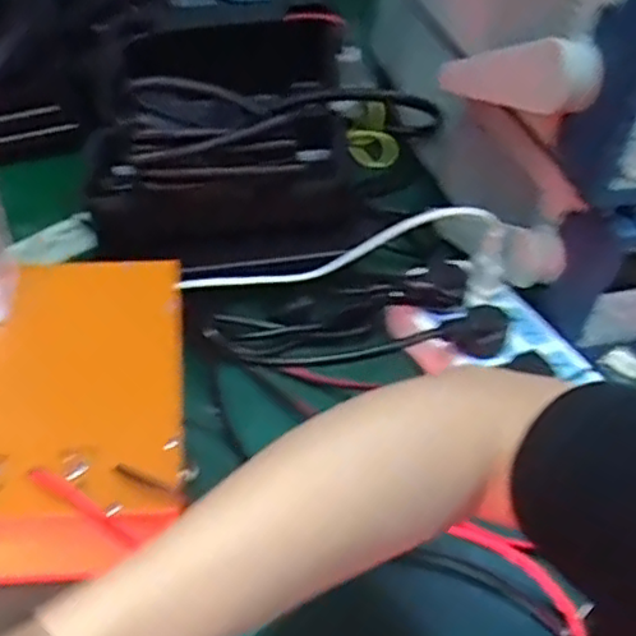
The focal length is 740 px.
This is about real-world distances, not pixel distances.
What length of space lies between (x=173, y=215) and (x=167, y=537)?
0.983 ft

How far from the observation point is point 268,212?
47.3cm

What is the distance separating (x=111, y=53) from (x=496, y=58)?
272 millimetres

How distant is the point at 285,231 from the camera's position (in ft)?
1.573

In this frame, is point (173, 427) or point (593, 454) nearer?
point (593, 454)

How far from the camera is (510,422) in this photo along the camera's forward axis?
0.869 ft

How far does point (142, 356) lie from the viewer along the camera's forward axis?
405 millimetres

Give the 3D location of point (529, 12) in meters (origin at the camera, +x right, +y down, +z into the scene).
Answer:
(0.117, -0.169, 0.465)

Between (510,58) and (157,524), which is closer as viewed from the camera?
(157,524)

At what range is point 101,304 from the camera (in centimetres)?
41.0

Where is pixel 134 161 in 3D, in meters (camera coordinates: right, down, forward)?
(-0.112, -0.092, 0.453)

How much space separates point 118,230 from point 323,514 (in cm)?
30.8

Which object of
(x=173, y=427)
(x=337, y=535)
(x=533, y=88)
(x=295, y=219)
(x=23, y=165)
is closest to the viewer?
(x=337, y=535)

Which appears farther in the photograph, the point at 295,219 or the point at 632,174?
the point at 295,219

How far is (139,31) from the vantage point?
0.578 meters

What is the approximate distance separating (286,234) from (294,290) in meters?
0.036

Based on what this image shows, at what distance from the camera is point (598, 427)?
25.1 centimetres

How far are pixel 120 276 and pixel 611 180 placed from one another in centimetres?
26.6

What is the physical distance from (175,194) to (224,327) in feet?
0.287

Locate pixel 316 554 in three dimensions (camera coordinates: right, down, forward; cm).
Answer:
(-0.1, 7.6, 22.8)

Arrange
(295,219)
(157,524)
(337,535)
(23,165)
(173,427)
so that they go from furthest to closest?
(23,165)
(295,219)
(173,427)
(157,524)
(337,535)

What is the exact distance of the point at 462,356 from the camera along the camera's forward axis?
449 mm

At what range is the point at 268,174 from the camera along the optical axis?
458mm
